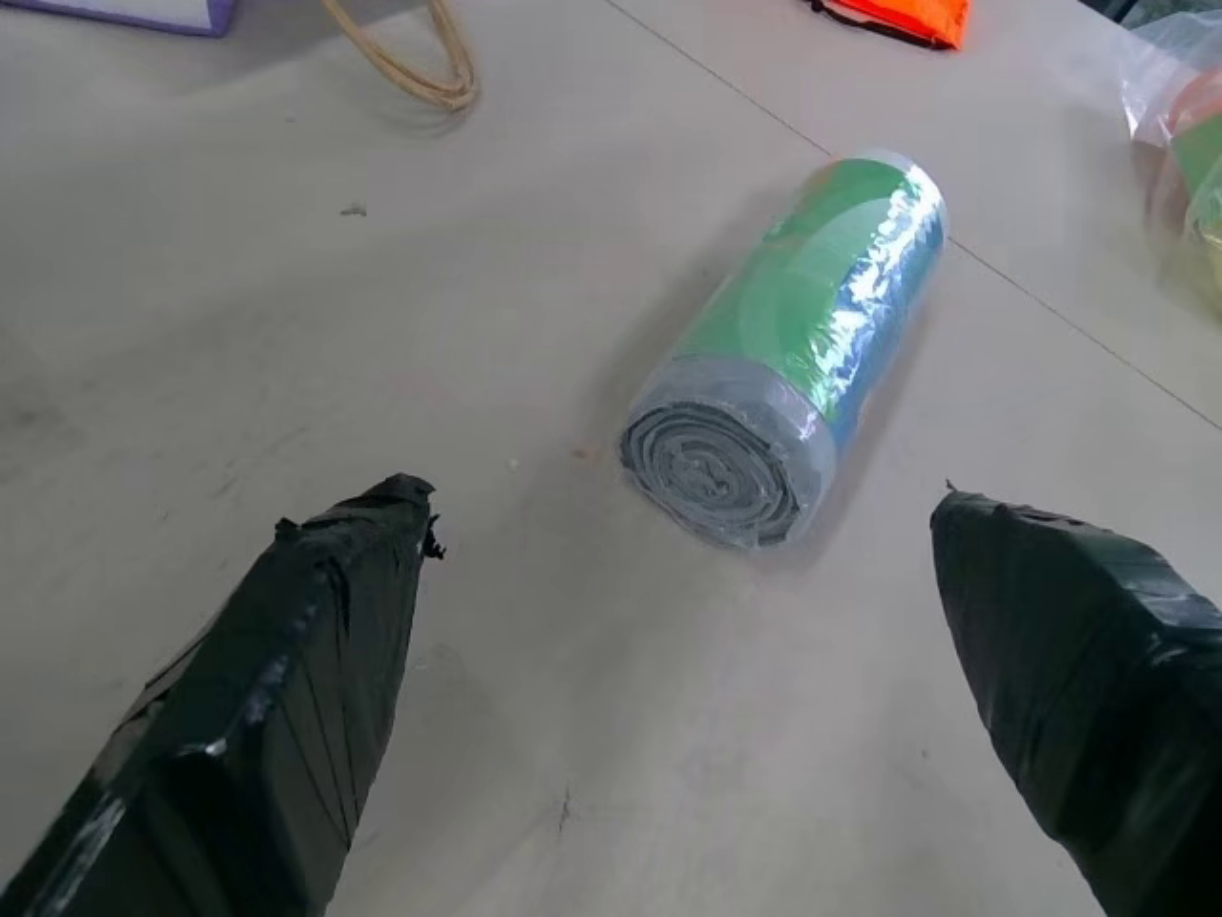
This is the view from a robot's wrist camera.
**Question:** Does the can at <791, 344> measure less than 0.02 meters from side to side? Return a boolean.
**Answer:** False

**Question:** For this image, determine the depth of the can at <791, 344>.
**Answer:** About 19.0 centimeters.

